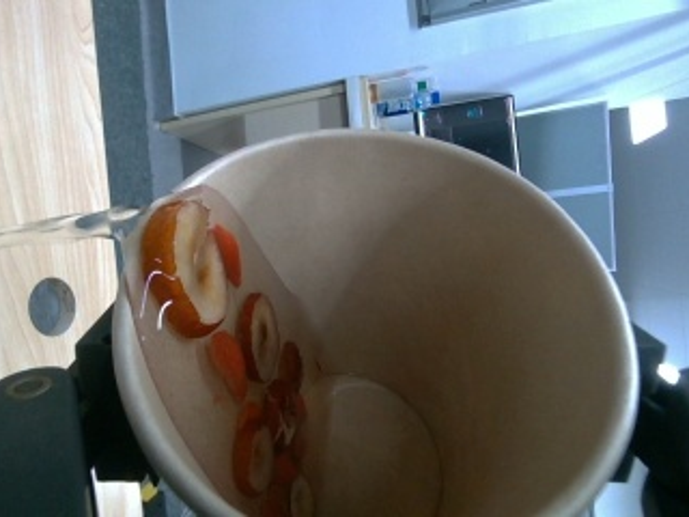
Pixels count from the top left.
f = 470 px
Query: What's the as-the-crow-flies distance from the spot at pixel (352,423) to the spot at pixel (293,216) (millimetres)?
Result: Approximately 70 mm
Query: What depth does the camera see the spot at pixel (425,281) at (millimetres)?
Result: Approximately 119 mm
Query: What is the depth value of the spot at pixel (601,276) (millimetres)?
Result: Approximately 79 mm
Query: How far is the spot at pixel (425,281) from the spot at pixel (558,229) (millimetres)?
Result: Approximately 38 mm
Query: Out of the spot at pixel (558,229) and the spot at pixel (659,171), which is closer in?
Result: The spot at pixel (558,229)
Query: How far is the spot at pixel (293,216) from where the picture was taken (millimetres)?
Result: Approximately 108 mm
